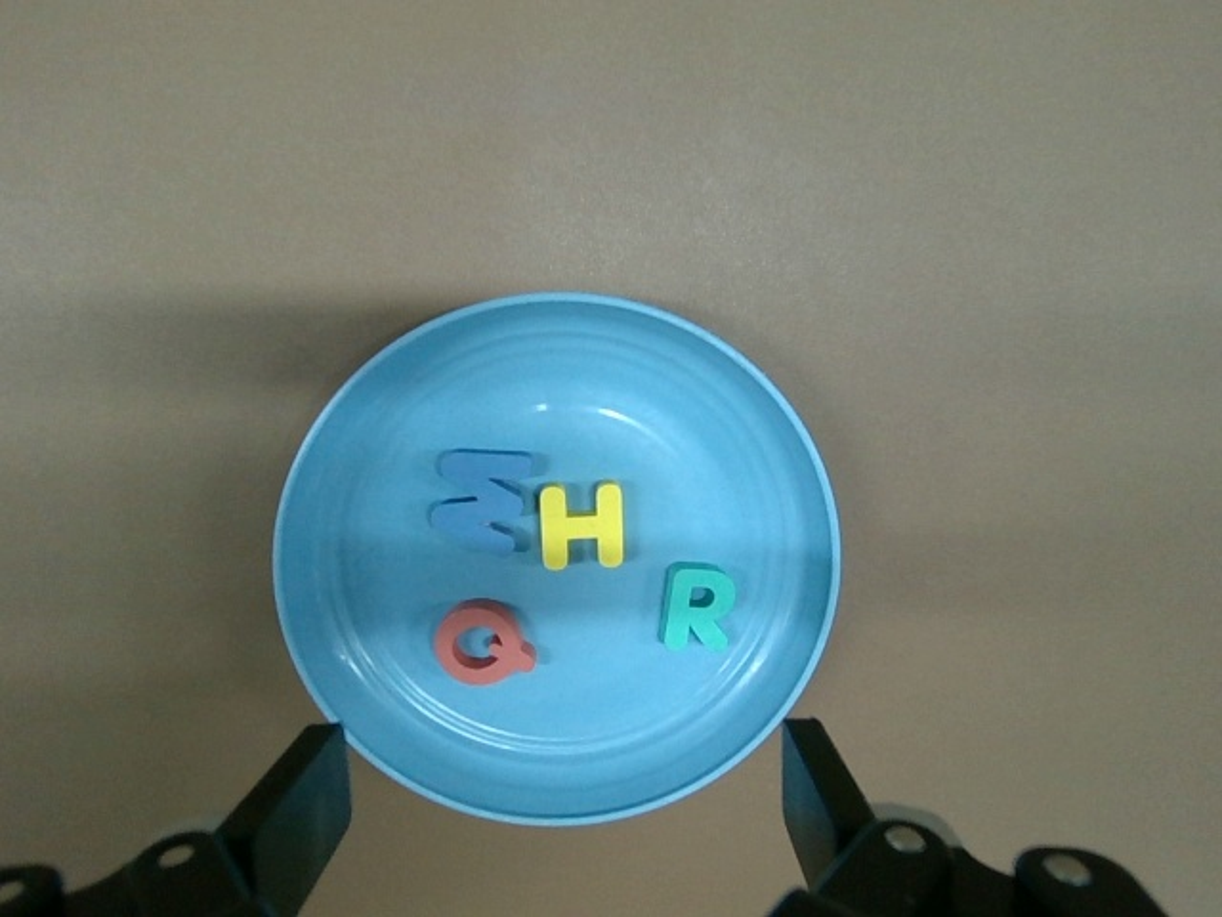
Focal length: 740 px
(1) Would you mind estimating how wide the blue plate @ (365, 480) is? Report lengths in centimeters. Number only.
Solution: 19.6
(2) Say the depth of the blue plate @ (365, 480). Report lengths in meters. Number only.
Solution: 0.261
